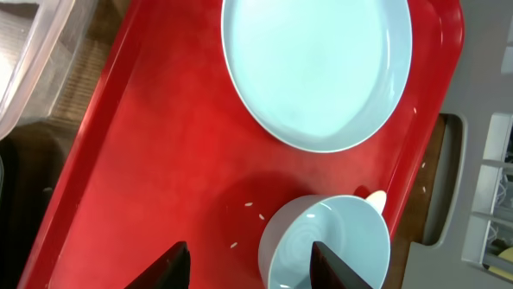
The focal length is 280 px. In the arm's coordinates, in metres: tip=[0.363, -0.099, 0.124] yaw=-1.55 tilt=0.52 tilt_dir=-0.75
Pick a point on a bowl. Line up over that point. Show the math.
Bowl: pixel (318, 53)
Spot straight below the gripper: (188, 184)
Offset right in the picture ≈ 0.112 m
Offset up in the picture ≈ 0.111 m
Picture right, in the arm's axes = (cos(yaw), sin(yaw)) = (cos(-1.55), sin(-1.55)) = (0.021, -1.000)
Picture up, in the arm's axes = (-sin(yaw), cos(yaw)) = (1.000, 0.021)
Move = offset right * picture right + offset up * picture up = 0.112 * (0.021, -1.000) + 0.111 * (1.000, 0.021) = (0.113, -0.110) m
Target = tip + move = (0.363, -0.099) + (0.113, -0.110) = (0.476, -0.209) m
Length of the move = sqrt(0.113^2 + (-0.110)^2) = 0.158 m
Already lined up (within 0.02 m)? 0.158 >= 0.02, so no
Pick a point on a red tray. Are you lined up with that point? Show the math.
Red tray: pixel (176, 159)
Spot straight below the gripper: (188, 184)
Offset right in the picture ≈ -0.009 m
Offset up in the picture ≈ 0.020 m
Picture right, in the arm's axes = (cos(yaw), sin(yaw)) = (cos(-1.55), sin(-1.55)) = (0.021, -1.000)
Picture up, in the arm's axes = (-sin(yaw), cos(yaw)) = (1.000, 0.021)
Move = offset right * picture right + offset up * picture up = -0.009 * (0.021, -1.000) + 0.020 * (1.000, 0.021) = (0.020, 0.009) m
Target = tip + move = (0.363, -0.099) + (0.020, 0.009) = (0.383, -0.090) m
Length of the move = sqrt(0.020^2 + 0.009^2) = 0.022 m
Lined up (within 0.02 m)? 0.022 >= 0.02, so no
